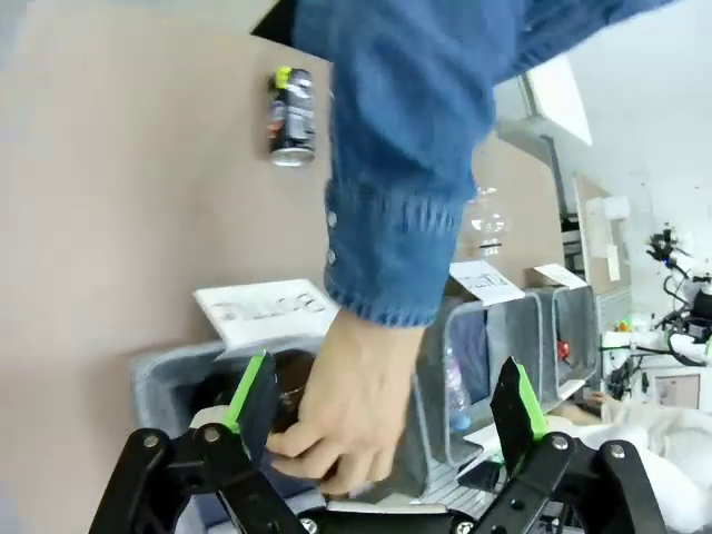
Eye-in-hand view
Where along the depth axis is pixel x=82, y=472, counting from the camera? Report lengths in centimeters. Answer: 28.0 centimeters
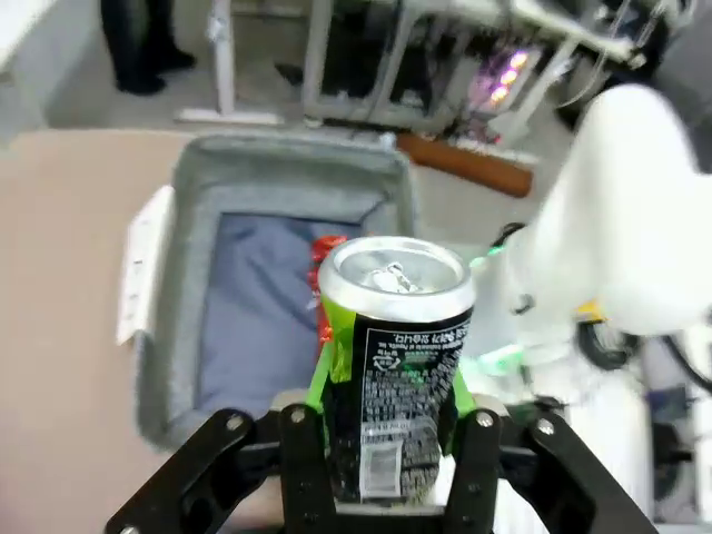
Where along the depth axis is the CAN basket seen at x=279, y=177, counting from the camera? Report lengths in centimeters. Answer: 41.2 centimeters
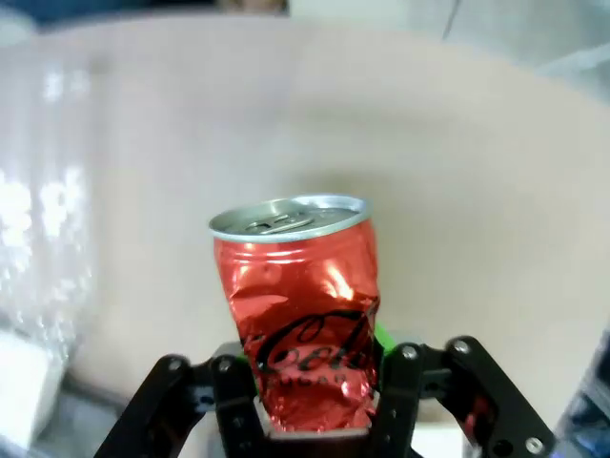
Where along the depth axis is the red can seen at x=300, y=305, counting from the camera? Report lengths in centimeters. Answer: 10.7 centimeters
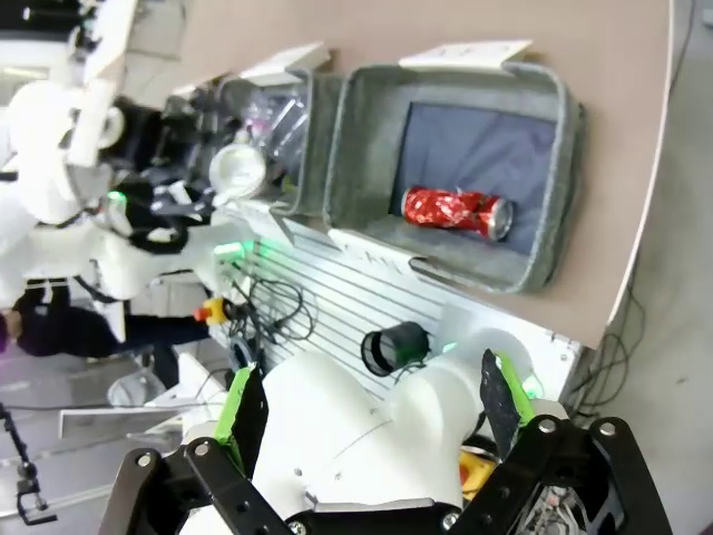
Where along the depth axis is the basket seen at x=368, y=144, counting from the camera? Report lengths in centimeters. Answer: 54.2 centimeters
